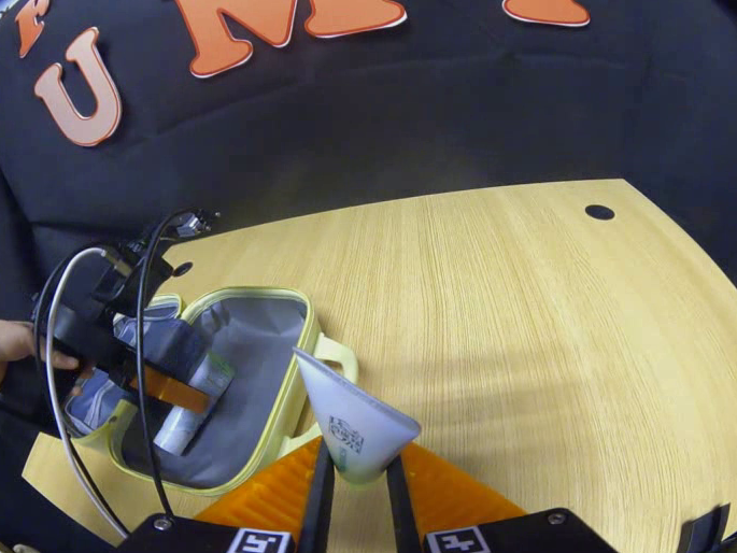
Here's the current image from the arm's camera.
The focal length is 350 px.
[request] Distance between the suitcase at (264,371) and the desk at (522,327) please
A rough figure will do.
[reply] roughly 325 mm
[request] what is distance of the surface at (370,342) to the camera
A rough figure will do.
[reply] roughly 426 mm
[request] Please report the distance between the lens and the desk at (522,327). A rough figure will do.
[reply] roughly 384 mm
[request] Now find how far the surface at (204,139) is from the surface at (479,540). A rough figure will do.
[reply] roughly 733 mm
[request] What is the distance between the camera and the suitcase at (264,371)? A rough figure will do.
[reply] roughly 410 mm
